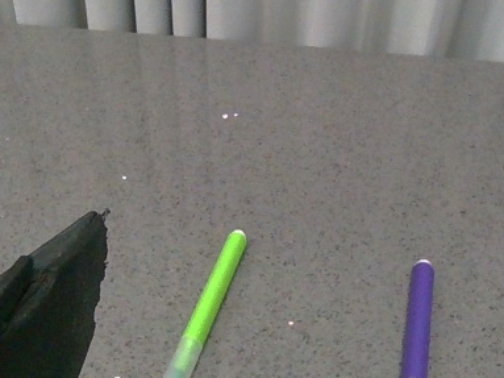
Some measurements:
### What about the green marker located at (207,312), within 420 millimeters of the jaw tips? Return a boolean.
true

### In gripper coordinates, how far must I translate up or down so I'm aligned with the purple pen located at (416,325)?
220 millimeters down

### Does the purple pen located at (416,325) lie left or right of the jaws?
right

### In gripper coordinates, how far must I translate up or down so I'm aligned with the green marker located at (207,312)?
213 millimeters down

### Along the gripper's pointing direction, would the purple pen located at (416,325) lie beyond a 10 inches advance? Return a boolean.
false

